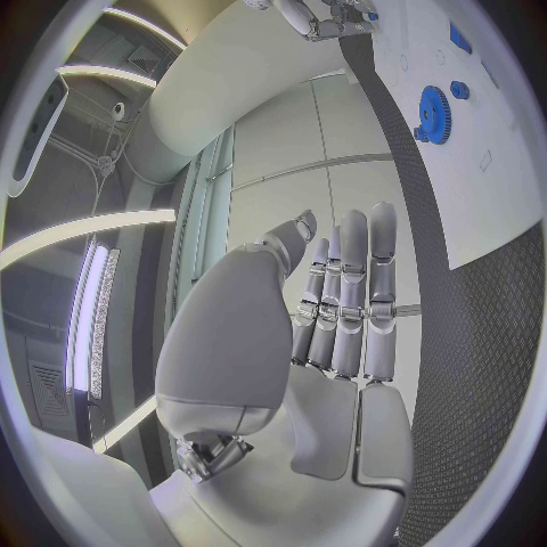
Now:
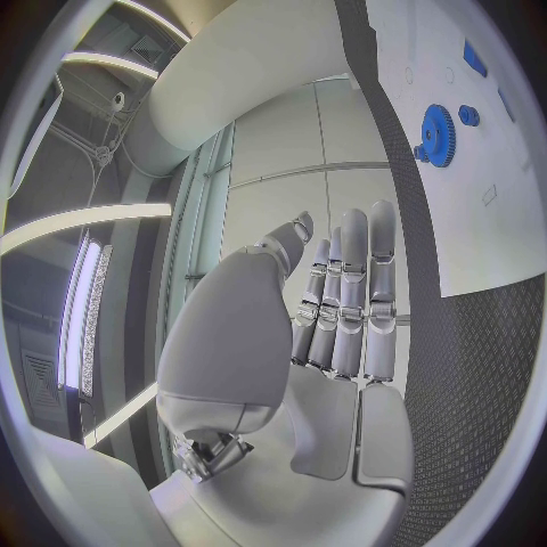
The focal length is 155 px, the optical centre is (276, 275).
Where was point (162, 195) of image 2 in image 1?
[165, 201]
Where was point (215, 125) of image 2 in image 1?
[216, 129]
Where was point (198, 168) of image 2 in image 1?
[200, 173]
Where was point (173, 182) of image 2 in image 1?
[176, 189]
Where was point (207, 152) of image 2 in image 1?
[209, 156]
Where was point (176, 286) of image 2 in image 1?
[182, 290]
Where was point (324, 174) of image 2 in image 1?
[326, 170]
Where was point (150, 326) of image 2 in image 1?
[158, 332]
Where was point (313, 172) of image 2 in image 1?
[315, 169]
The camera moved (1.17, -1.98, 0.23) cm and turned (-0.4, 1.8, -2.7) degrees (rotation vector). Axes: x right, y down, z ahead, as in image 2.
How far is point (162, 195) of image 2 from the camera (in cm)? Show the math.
In image 1: (165, 201)
Lens distortion: too large to triangulate
Depth by eye ≈ 165.2 cm
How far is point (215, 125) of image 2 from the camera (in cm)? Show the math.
In image 1: (216, 129)
Lens distortion: too large to triangulate
Depth by eye ≈ 114.0 cm
